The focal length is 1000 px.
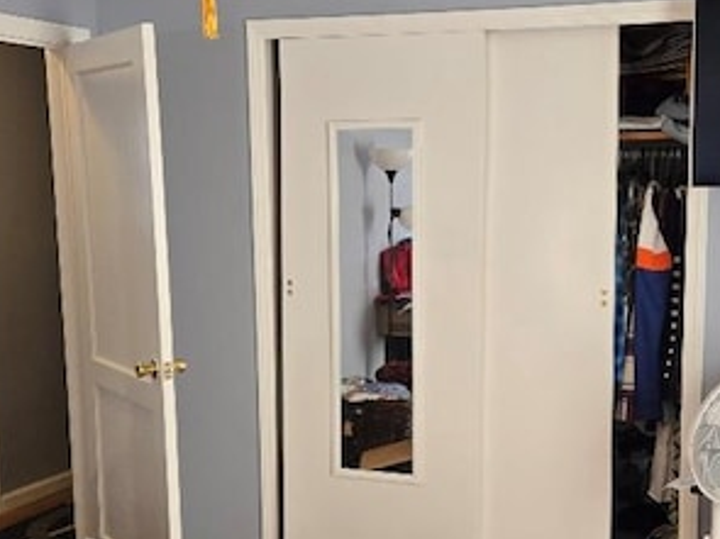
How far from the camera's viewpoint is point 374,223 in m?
3.24

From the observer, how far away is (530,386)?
310 centimetres

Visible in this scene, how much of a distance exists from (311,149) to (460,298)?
27.2 inches

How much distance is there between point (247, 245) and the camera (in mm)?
3385

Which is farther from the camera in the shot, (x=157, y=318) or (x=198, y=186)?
(x=198, y=186)

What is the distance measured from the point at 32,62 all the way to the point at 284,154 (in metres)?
1.71

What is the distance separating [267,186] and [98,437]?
101 centimetres

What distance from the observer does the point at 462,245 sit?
311cm

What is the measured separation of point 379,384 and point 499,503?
553 millimetres

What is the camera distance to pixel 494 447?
3.17 metres

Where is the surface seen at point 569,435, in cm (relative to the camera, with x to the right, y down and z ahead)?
(66, 52, 305)

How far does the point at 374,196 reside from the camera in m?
3.23

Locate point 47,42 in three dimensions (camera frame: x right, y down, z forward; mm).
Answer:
(-985, -722, 3379)

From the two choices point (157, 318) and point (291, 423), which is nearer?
point (157, 318)

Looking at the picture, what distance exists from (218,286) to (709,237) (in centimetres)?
164

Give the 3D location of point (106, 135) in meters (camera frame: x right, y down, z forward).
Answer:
(-0.74, -0.40, 3.11)

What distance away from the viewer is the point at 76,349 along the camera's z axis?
3515 mm

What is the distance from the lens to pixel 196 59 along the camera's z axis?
11.2 feet

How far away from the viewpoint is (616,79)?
9.53 feet

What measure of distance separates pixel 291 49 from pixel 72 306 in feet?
3.73
